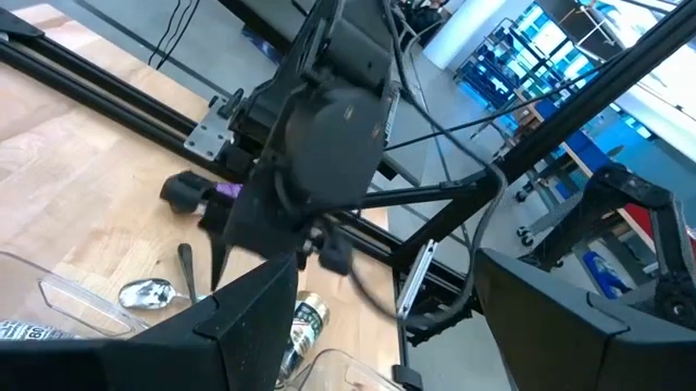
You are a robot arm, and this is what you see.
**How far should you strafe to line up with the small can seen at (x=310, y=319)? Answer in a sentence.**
The horizontal offset in the image from the tool tip to the small can seen at (x=310, y=319) is 60 mm to the left.

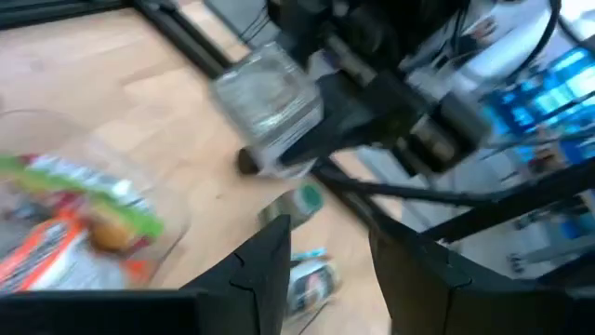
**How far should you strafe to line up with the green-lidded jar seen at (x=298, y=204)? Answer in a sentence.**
The horizontal offset in the image from the tool tip to the green-lidded jar seen at (x=298, y=204) is 13 mm to the left.

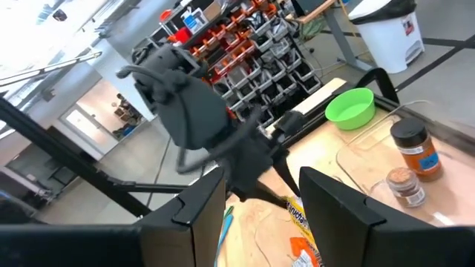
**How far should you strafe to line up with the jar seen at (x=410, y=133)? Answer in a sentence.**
The horizontal offset in the image from the tool tip to the jar seen at (x=410, y=133) is 242 mm to the right.

